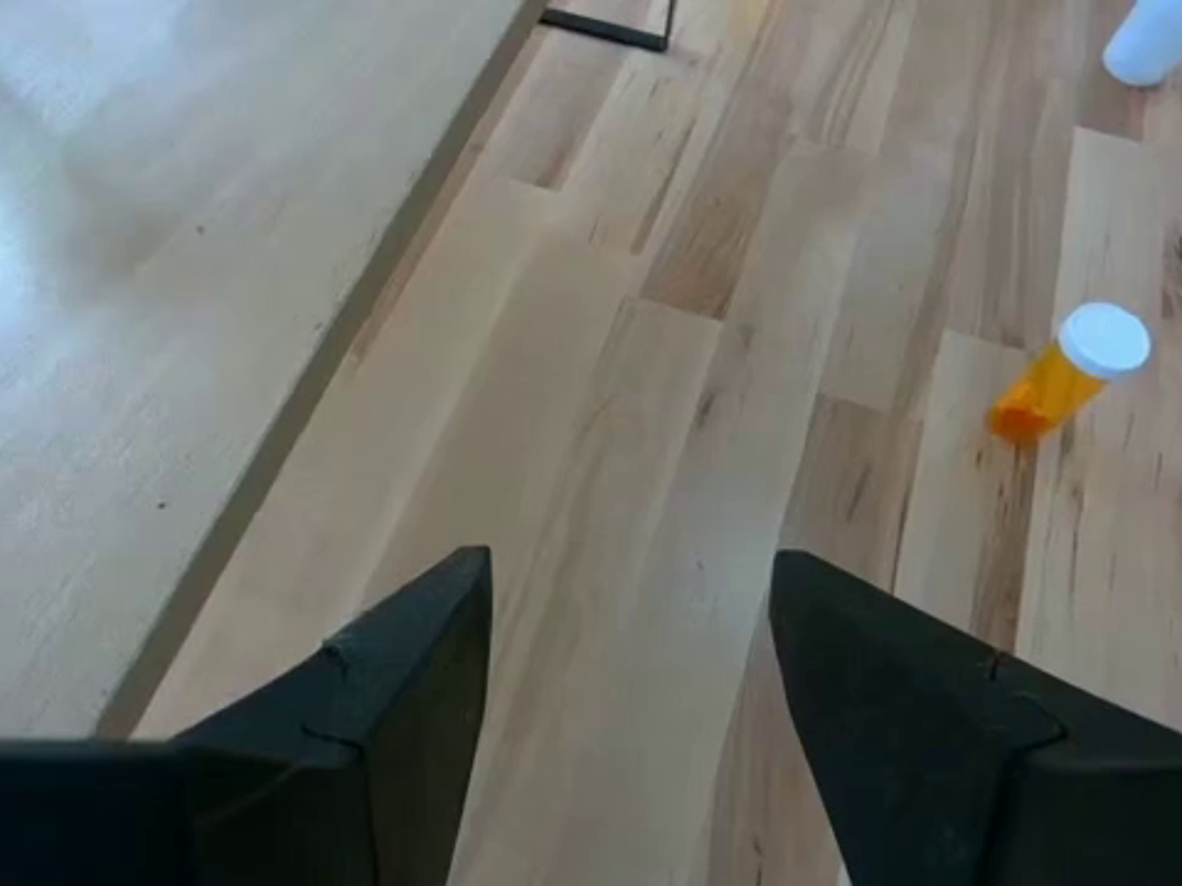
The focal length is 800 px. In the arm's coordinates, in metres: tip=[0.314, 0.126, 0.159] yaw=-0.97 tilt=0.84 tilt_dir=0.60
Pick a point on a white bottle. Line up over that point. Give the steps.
White bottle: at (1146, 38)
Where the gripper would land: (608, 754)
Gap right in the image ≈ 0.267 m
Gap up in the image ≈ 0.322 m
Image right, in the arm's axes = (cos(yaw), sin(yaw)) = (cos(-0.97), sin(-0.97)) = (0.565, -0.825)
Image up, in the arm's axes = (-sin(yaw), cos(yaw)) = (0.825, 0.565)
Move = gap right · image right + gap up · image up = 0.267 · (0.565, -0.825) + 0.322 · (0.825, 0.565) = (0.417, -0.038) m
New position = tip + move = (0.314, 0.126) + (0.417, -0.038) = (0.731, 0.088) m
Length of the move = √(0.417² + (-0.038)²) = 0.419 m
Lined up before moving (within 0.02 m)? 0.419 ≥ 0.02, so no
